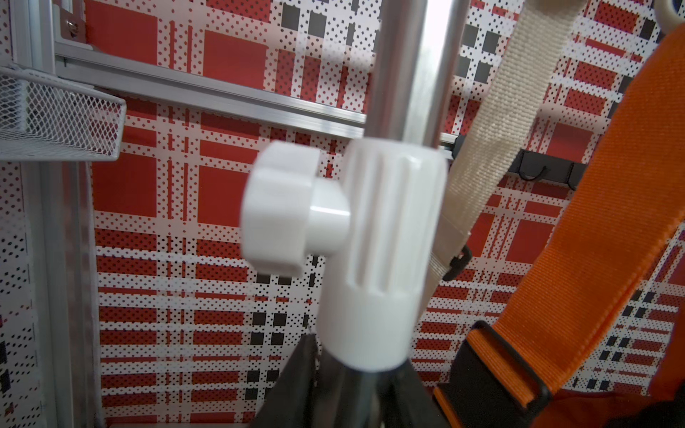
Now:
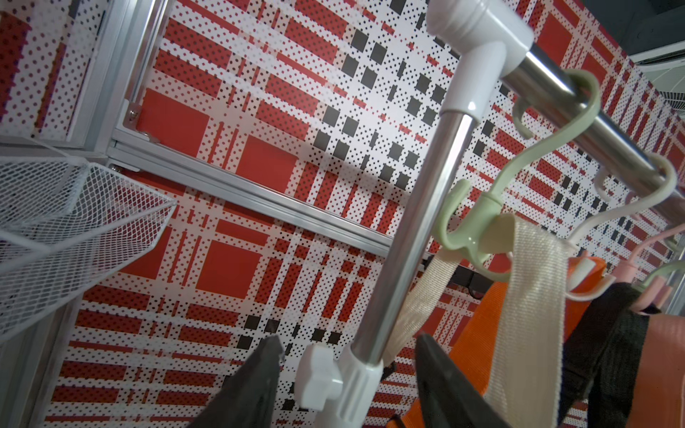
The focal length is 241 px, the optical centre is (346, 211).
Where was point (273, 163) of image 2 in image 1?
[240, 59]
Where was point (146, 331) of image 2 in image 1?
[163, 272]
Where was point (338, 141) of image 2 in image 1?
[311, 13]
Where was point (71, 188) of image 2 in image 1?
[16, 103]
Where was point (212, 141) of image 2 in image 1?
[168, 48]
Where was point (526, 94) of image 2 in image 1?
out of view
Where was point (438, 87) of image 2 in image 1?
out of view
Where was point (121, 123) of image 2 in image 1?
[59, 35]
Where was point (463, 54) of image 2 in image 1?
out of view
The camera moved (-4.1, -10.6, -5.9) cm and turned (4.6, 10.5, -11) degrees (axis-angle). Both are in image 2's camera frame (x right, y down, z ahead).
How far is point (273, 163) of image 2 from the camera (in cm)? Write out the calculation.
Same point in image 1: (240, 59)
Lens distortion: small, but non-square pixels can throw off triangulation
Depth ≈ 32.6 cm
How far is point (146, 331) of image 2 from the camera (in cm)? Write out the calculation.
Same point in image 1: (163, 272)
Lens distortion: small, but non-square pixels can throw off triangulation
Depth ≈ 32.7 cm
